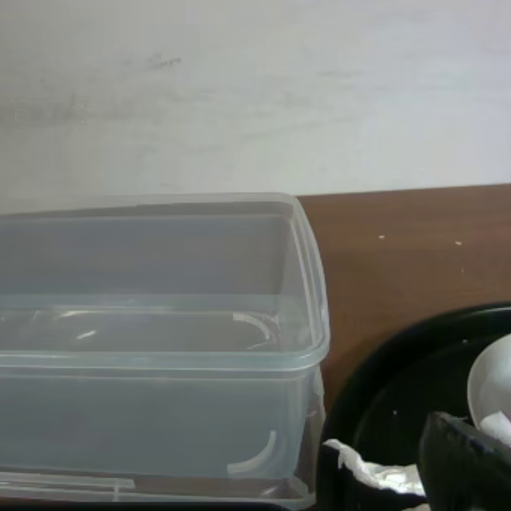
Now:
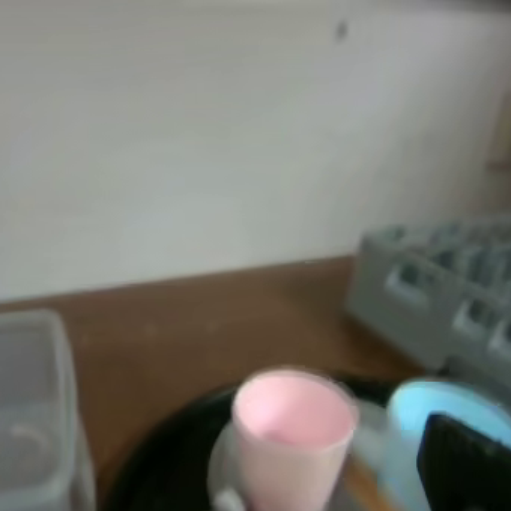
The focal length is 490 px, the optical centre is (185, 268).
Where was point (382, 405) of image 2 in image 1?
out of view
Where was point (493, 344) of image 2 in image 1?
out of view
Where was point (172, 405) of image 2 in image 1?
[411, 316]
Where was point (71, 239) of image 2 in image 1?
[298, 137]
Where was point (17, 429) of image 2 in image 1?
[241, 315]
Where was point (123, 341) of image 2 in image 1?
[352, 247]
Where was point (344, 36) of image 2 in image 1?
out of view
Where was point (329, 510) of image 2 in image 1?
out of view
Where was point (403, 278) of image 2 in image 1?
out of view
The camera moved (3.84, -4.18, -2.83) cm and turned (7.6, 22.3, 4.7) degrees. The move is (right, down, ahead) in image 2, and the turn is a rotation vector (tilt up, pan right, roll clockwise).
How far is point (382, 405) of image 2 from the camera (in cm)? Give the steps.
Same point in image 1: out of view, so can't triangulate
Depth by eye: about 44.6 cm
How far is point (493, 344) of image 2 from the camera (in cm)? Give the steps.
Same point in image 1: out of view, so can't triangulate
Depth by eye: about 44.9 cm
